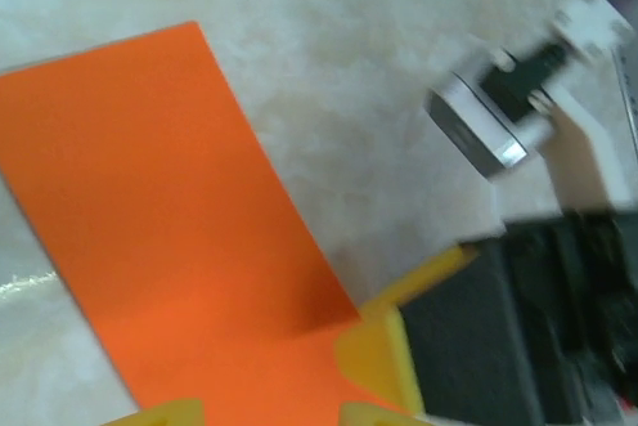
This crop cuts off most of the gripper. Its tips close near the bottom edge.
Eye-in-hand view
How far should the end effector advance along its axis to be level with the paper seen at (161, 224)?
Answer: 10.2 centimeters forward.
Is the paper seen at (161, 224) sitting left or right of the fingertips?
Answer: I'd say left.
